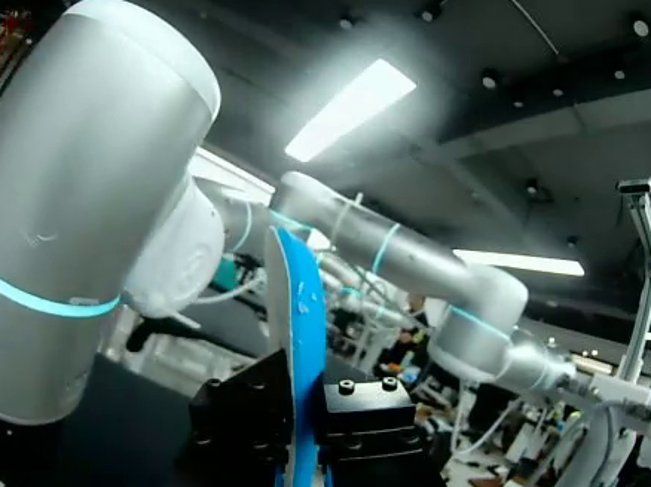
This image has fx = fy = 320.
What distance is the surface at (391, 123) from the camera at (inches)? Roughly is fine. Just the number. 99
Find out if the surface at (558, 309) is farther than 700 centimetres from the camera Nope
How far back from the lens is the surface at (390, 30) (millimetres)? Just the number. 1641
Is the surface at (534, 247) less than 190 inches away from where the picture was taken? Yep
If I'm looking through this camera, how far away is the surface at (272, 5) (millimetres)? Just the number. 1721
